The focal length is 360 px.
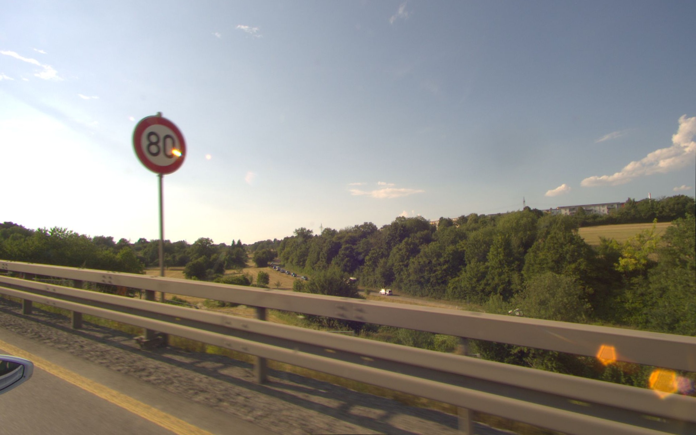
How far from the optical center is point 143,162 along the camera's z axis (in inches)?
179

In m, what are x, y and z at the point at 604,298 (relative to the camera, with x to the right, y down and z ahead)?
(49.82, 13.88, 69.27)

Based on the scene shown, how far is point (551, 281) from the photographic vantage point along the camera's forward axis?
3485 cm

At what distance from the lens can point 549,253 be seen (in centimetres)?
7671

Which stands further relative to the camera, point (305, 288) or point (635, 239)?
point (635, 239)

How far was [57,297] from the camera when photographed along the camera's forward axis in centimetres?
528

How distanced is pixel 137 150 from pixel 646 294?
85.2 meters

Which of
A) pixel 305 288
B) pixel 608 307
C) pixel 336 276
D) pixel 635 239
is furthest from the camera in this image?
pixel 635 239

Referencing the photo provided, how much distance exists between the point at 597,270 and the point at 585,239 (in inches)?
278

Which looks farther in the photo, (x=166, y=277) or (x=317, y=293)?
(x=317, y=293)

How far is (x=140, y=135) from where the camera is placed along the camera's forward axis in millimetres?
4495

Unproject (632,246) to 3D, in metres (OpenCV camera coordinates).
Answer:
(59.69, 4.53, 74.92)

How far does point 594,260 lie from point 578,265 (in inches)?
129

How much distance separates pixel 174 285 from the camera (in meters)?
4.23

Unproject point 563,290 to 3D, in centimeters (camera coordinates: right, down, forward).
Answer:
(2009, 597, 3325)

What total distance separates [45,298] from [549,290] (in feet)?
130

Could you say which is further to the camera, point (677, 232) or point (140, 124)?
point (677, 232)

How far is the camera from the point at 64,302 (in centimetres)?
513

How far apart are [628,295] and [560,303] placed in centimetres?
4618

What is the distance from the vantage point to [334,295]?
52.3m

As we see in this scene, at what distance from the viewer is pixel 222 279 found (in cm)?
7871

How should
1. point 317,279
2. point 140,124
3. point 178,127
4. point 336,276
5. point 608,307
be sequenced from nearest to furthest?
1. point 140,124
2. point 178,127
3. point 317,279
4. point 336,276
5. point 608,307

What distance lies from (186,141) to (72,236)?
266ft
